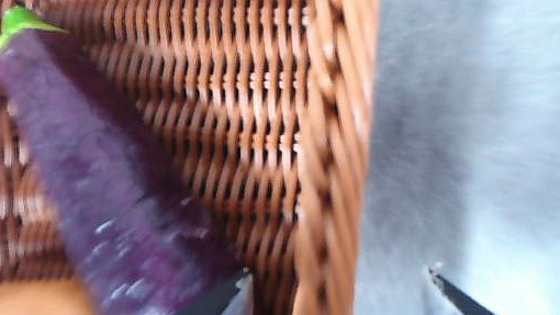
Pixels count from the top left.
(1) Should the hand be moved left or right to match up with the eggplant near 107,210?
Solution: left
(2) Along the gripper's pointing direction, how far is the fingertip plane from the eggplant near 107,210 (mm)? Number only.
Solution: 24
